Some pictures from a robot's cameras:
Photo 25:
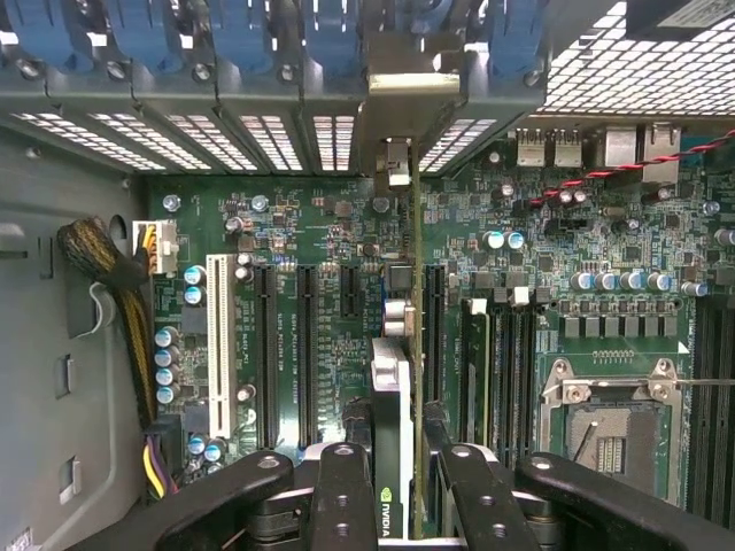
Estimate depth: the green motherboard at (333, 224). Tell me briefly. It's about 8.7in away.
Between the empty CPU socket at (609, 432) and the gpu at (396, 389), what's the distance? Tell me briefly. Best guess: 6.3in.
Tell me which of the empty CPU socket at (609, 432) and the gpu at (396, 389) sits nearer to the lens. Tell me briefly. The gpu is closer.
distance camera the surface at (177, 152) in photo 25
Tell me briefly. Close to 6.7in.
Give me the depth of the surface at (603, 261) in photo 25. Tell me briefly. Approximately 9.0in.
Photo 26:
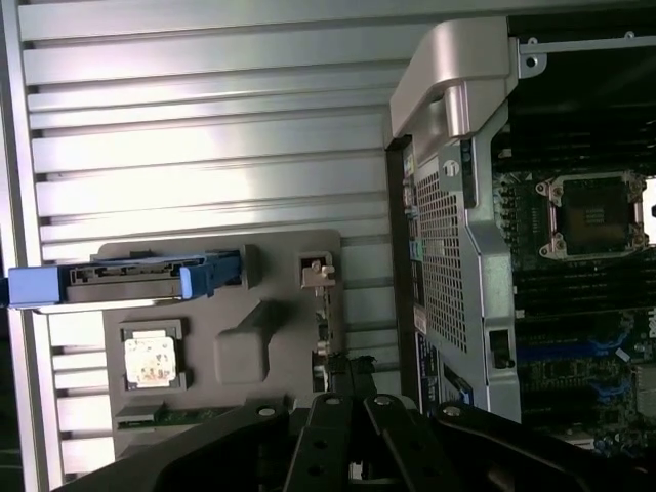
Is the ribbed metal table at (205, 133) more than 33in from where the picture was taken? No.
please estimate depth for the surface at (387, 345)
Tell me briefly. It's about 14.7in away.
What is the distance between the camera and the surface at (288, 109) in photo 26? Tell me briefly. 14.4in or so.
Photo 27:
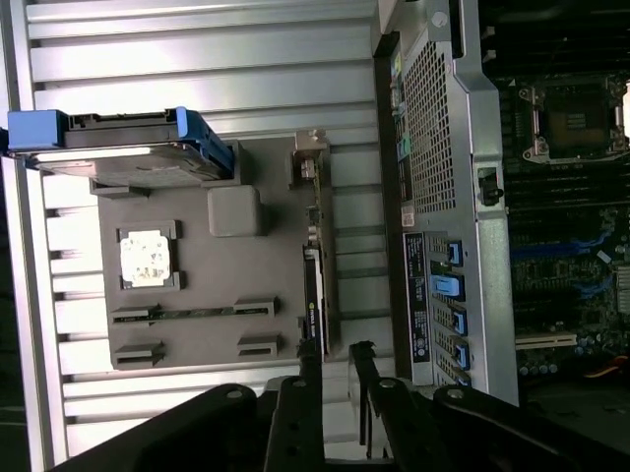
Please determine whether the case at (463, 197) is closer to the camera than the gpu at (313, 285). Yes.
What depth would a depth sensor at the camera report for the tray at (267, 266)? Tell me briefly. Approximately 14.3in.
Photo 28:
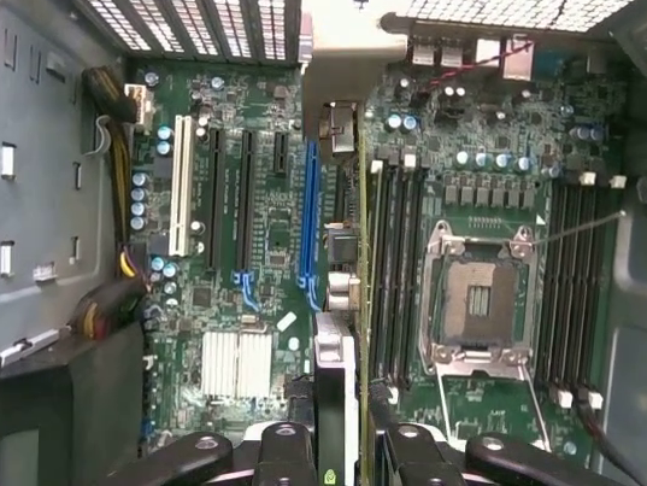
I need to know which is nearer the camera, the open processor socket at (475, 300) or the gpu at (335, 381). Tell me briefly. Looks like the gpu.
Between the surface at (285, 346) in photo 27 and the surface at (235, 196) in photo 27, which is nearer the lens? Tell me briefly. The surface at (235, 196) in photo 27, it seems.
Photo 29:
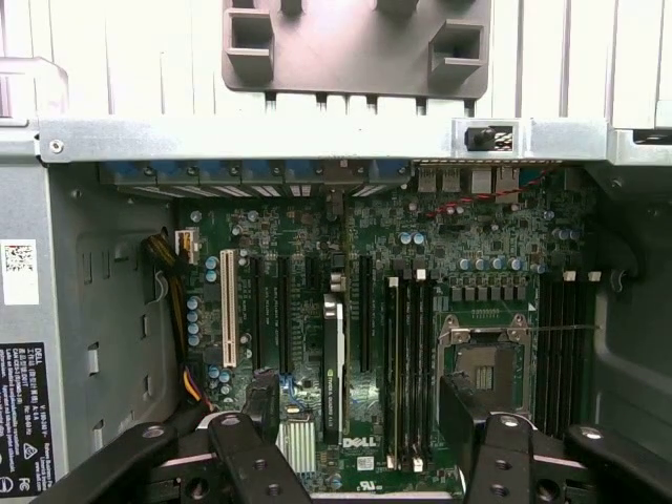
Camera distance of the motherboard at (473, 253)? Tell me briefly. 12.6in or so.
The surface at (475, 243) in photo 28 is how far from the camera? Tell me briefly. Roughly 12.3in from the viewpoint.
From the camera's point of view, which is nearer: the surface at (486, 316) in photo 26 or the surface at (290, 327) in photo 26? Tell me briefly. It's the surface at (486, 316) in photo 26.
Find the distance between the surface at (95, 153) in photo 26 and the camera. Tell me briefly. Depth: 14.4in.
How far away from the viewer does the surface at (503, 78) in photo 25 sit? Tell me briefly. The depth is 4.4in.
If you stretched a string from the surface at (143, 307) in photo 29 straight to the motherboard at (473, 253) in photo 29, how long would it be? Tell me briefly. Estimated: 9.3in.
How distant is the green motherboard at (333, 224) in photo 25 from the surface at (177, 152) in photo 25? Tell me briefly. Best guess: 3.1in.
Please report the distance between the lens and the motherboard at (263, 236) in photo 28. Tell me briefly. The depth is 12.1in.
